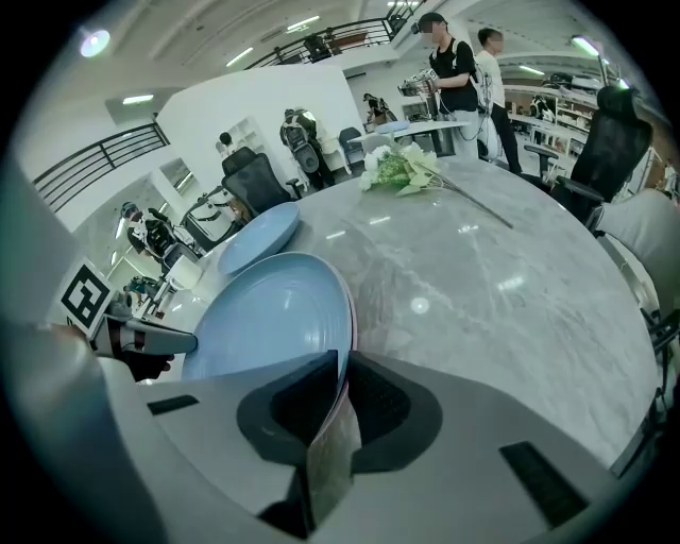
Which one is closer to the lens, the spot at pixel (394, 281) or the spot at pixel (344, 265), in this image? spot at pixel (394, 281)
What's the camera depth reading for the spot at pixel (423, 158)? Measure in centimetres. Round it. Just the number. 26
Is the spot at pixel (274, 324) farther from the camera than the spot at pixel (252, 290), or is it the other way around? spot at pixel (252, 290)
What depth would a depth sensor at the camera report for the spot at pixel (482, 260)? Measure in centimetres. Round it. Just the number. 14
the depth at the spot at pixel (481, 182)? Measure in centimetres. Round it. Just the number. 23
